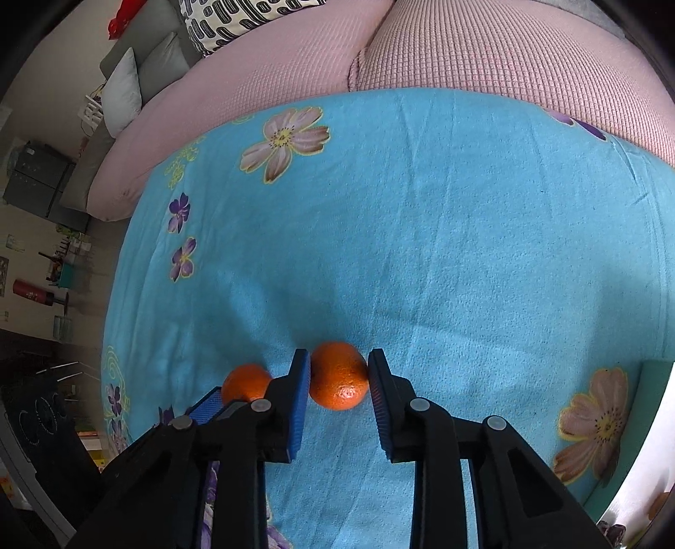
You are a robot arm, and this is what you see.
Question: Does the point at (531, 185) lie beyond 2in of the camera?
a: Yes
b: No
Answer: a

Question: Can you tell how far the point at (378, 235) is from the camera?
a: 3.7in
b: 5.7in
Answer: b

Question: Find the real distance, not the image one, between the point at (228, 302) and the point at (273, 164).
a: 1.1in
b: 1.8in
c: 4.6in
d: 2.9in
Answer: c

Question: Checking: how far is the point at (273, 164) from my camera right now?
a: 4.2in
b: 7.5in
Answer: b

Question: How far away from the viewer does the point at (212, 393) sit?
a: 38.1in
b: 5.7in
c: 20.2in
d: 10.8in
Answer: b

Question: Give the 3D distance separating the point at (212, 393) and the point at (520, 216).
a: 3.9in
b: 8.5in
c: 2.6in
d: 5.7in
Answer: b

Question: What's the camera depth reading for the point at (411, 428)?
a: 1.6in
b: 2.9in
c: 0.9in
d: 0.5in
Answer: b

